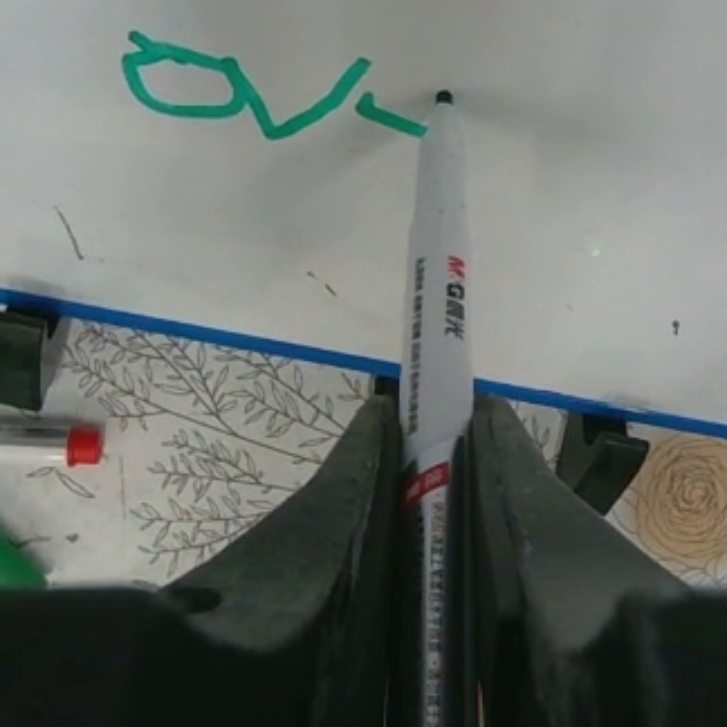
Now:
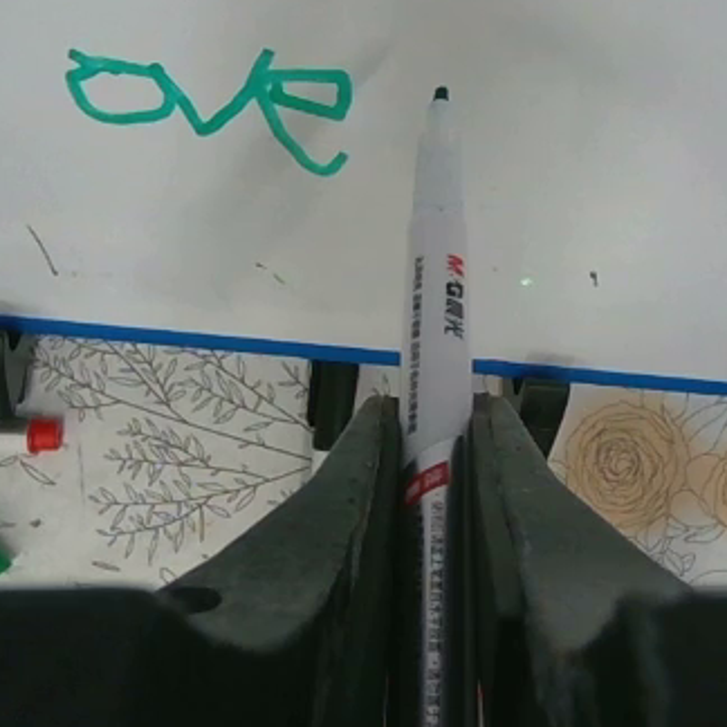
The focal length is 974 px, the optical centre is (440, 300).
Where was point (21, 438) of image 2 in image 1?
[59, 450]
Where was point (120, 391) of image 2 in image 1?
[166, 400]
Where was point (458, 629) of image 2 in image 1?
on the gripper
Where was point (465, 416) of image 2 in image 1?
on the gripper
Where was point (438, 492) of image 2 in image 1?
on the gripper
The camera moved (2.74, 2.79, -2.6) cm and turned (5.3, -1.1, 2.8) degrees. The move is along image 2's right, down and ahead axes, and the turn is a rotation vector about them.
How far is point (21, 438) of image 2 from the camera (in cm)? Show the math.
Match in image 1: (59, 450)
Lens distortion: small
Without the rotation = (59, 450) rotated by (-5.3, 1.1, -2.8) degrees = (83, 561)
Disparity in y = 561 − 438 = 123 px
Pixels from centre = 561 − 300 = 261 px
Depth = (focal length × move down − pixels from centre × move ahead) / disparity = (974 × 2.79 − 261 × (-2.6)) / 123 = (2717.46 − (-678.6)) / 123 = 3396.06 / 123 = 27.6 cm
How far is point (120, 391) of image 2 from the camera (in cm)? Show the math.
Match in image 1: (166, 400)
Lens distortion: small
Without the rotation = (166, 400) rotated by (-5.3, 1.1, -2.8) degrees = (190, 504)
Disparity in y = 504 − 391 = 113 px
Pixels from centre = 504 − 300 = 204 px
Depth = (focal length × move down − pixels from centre × move ahead) / disparity = (974 × 2.79 − 204 × (-2.6)) / 113 = (2717.46 − (-530.4)) / 113 = 3247.86 / 113 = 28.7 cm
